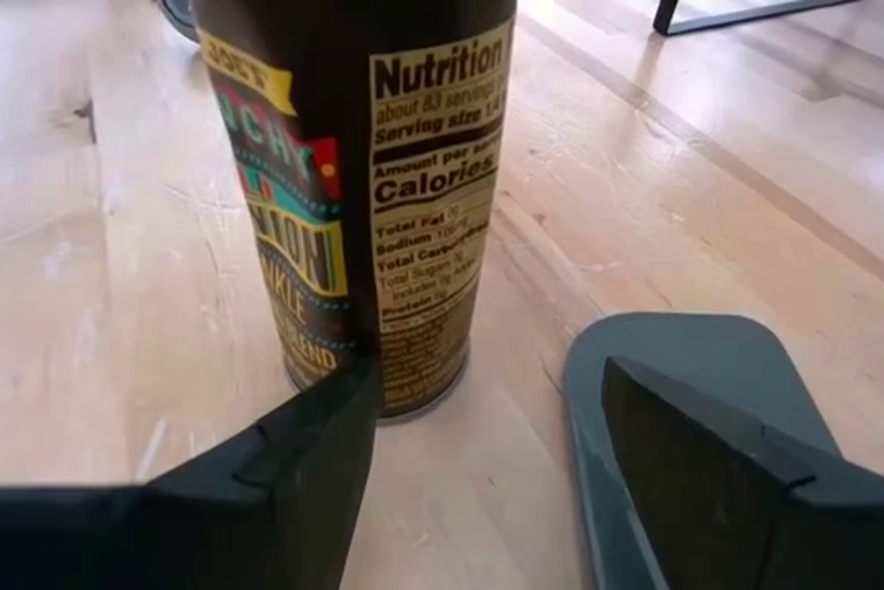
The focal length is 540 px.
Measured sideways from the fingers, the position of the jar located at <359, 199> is 2.4cm left.
